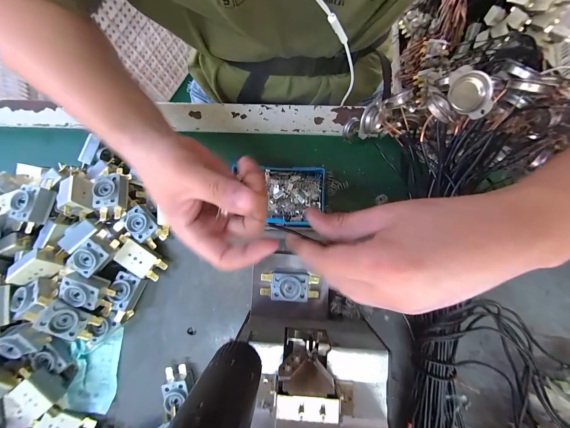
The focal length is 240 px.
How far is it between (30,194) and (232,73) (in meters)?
0.277

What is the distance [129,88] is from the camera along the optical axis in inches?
8.77

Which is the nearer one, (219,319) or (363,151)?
(219,319)

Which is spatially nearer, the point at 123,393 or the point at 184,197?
the point at 184,197

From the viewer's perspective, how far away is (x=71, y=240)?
0.257 m

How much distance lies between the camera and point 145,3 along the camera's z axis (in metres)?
0.250

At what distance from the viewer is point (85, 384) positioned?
27.2 cm

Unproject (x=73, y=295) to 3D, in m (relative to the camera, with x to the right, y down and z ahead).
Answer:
(-0.212, 0.082, 0.241)

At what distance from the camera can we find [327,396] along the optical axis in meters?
0.172

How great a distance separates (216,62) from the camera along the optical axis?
339 mm

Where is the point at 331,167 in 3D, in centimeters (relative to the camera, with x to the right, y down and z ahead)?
(6.2, -6.1, 31.9)

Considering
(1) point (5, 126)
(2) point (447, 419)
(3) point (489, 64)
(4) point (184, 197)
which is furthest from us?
(3) point (489, 64)

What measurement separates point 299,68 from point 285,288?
0.278 metres

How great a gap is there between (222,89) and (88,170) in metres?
0.212

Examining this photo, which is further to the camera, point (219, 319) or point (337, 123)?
point (337, 123)

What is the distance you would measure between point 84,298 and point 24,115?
0.284 metres

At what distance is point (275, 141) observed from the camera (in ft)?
1.037

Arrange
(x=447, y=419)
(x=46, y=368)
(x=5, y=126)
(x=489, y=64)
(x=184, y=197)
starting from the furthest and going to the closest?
(x=489, y=64), (x=5, y=126), (x=46, y=368), (x=447, y=419), (x=184, y=197)

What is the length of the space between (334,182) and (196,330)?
0.786 feet

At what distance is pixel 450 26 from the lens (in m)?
0.567

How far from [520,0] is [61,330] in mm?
951

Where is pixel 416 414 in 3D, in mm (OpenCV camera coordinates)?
(132, 202, 242)

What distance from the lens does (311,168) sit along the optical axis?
29.8cm
